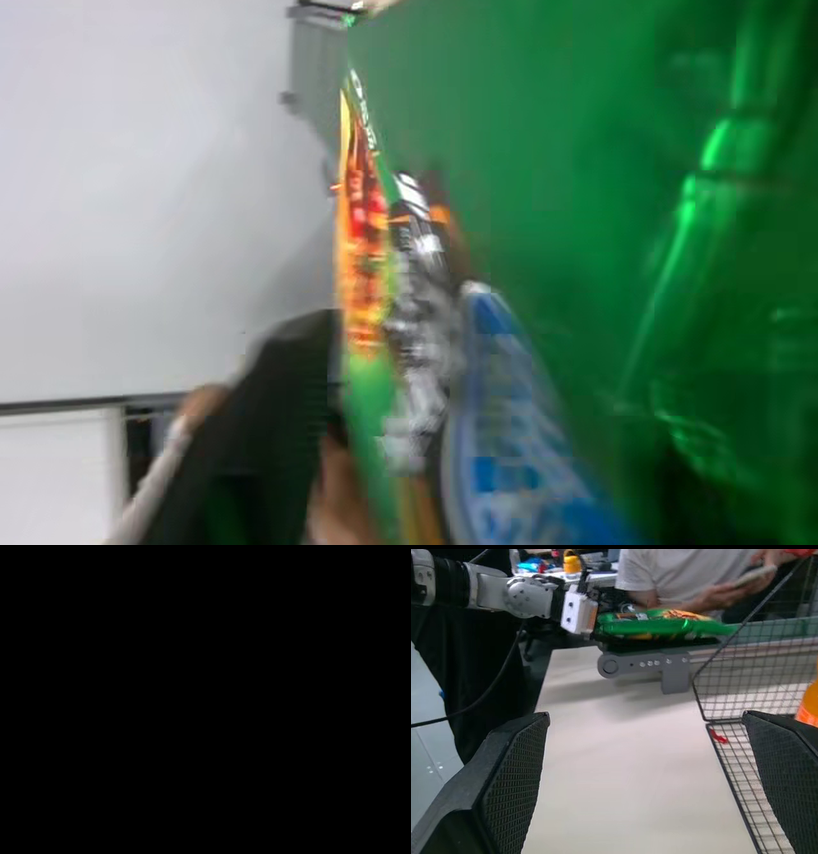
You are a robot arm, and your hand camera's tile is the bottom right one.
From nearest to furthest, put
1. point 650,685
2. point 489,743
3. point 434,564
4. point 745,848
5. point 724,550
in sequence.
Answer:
point 489,743
point 745,848
point 434,564
point 650,685
point 724,550

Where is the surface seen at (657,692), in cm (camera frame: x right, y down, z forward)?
(7.0, -1.4, 45.5)

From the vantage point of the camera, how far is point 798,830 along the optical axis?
71mm

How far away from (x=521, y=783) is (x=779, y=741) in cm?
7.2

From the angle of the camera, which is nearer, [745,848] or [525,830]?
[525,830]

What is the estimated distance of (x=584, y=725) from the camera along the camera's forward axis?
39.8cm

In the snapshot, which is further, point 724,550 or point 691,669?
point 724,550

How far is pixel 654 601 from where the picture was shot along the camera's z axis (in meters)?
0.855

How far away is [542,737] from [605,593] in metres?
0.384

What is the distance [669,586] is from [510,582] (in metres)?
0.568

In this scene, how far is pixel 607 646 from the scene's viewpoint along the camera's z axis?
16.92 inches

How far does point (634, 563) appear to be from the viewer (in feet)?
2.696

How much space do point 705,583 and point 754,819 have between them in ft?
2.480

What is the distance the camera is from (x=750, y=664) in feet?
1.447

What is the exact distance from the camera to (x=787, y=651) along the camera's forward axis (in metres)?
0.435

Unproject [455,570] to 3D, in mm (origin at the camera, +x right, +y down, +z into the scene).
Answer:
(-196, -161, 354)

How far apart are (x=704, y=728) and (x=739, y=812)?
0.424ft

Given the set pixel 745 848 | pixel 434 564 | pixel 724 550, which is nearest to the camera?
pixel 745 848

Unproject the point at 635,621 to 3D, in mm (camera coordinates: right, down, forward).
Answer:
(30, -113, 403)

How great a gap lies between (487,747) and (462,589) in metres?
0.369

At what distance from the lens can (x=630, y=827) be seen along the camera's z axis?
0.838 ft

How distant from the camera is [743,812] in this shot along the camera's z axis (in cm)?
25.6

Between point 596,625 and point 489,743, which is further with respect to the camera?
point 596,625
